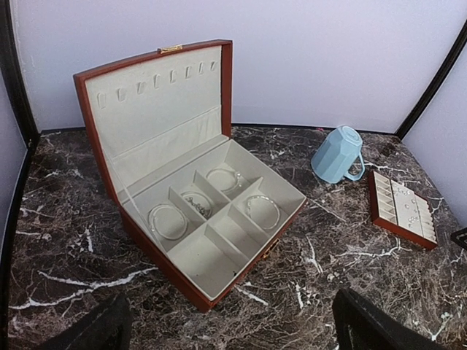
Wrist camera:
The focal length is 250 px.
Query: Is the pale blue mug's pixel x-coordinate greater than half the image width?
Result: yes
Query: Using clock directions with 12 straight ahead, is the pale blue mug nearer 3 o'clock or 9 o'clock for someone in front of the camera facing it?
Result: 9 o'clock
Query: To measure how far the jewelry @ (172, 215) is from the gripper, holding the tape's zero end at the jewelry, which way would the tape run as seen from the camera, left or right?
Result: right
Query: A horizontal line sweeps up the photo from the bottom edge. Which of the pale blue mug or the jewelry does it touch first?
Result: the jewelry
